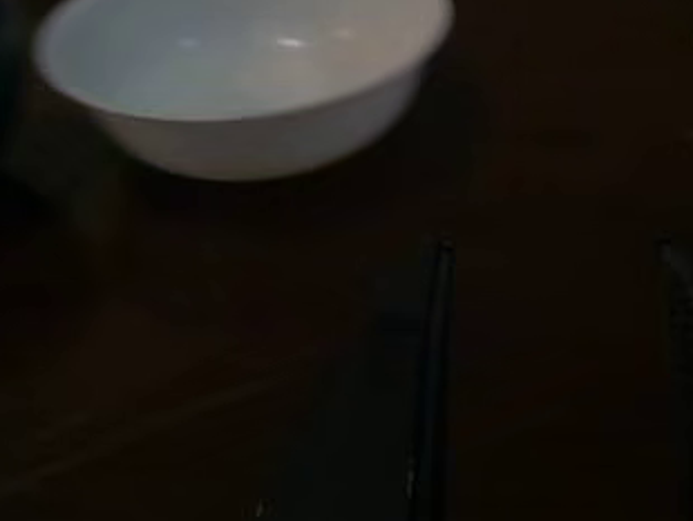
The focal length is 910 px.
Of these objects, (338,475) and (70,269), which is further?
(70,269)

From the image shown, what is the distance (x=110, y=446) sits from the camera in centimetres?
23.9

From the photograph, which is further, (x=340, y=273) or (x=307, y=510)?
(x=340, y=273)

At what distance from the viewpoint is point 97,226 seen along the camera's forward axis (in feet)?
1.01

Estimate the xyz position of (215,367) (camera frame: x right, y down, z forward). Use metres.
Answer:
(-0.034, 0.028, 0.255)

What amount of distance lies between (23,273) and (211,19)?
13.6cm

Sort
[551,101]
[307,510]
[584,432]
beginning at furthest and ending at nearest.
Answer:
1. [551,101]
2. [584,432]
3. [307,510]

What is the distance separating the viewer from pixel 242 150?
291mm

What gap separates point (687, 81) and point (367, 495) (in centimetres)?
31.2

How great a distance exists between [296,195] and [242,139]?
0.102 feet

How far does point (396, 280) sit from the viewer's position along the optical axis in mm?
90

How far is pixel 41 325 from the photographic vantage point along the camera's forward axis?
0.908ft

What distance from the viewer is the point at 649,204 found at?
284 millimetres

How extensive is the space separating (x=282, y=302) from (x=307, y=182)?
0.186ft

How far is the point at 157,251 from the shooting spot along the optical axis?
0.30m

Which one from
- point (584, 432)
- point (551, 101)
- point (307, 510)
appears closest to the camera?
point (307, 510)

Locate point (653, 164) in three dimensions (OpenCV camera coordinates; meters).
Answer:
(0.107, -0.033, 0.300)

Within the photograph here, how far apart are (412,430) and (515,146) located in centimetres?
25.4

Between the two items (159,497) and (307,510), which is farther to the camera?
(159,497)

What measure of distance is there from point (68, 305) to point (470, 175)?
0.13 m

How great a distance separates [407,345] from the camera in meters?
0.08

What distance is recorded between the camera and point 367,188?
0.30m

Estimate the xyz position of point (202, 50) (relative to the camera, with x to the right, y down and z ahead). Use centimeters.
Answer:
(-5.8, -8.5, 36.4)
